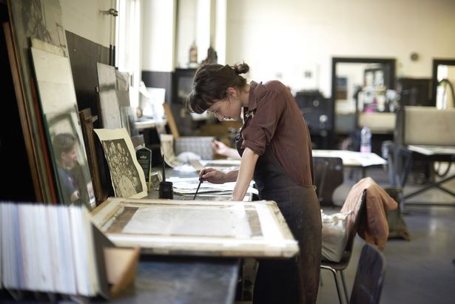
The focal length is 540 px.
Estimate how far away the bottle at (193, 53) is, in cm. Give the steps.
Edge pixels: (193, 41), (193, 63)
True size ≈ 29.7 cm
Size in the image = 63 - 41 = 22 px
Distance from the camera = focal length · true size / size in the image = 540 · 29.7 / 22 = 729.0 cm
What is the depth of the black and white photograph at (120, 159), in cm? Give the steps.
Edge pixels: (111, 129), (133, 198)
True size ≈ 36.1 cm
Size in the image = √((133 - 111)² + (198 - 129)²) = 72 px
Distance from the camera = focal length · true size / size in the image = 540 · 36.1 / 72 = 270.8 cm
